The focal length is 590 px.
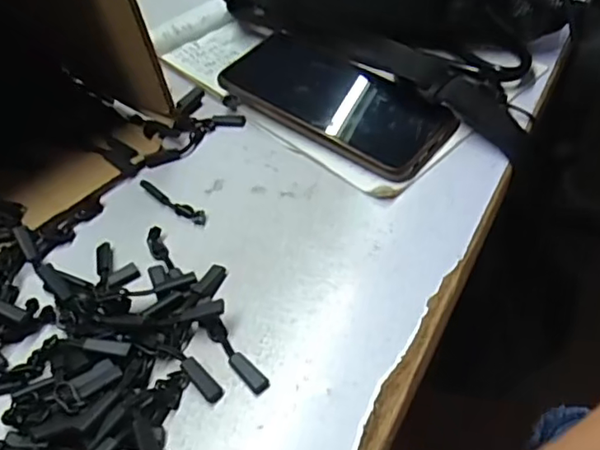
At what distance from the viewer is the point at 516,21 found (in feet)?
1.450

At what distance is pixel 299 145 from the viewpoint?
0.408m

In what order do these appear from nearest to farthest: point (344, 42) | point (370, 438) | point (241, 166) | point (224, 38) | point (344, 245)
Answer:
point (370, 438)
point (344, 245)
point (241, 166)
point (344, 42)
point (224, 38)

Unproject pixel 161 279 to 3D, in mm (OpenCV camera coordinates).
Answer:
(-79, 31, 342)

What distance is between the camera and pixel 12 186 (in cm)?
41.0

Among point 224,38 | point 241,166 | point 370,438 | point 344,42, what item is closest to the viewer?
point 370,438

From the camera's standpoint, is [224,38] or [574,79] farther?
[224,38]

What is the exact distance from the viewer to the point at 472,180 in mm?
374

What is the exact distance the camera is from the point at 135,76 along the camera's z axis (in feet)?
1.347

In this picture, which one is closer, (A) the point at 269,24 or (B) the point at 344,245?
(B) the point at 344,245

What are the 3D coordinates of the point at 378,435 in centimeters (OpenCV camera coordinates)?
(3.7, 9.9, 27.5)

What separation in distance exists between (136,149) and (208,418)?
208mm

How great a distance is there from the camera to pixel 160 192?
0.394 m

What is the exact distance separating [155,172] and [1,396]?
167mm

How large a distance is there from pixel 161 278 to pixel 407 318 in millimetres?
141

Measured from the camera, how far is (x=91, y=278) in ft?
1.147

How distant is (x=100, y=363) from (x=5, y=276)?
98mm

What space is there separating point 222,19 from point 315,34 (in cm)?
9.8

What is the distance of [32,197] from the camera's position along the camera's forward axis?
40.0 centimetres

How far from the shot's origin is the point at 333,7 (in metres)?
0.451

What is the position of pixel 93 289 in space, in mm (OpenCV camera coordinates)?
(-118, 37, 344)

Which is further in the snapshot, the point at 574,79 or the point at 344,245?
the point at 574,79

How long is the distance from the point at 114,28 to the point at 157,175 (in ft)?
0.321
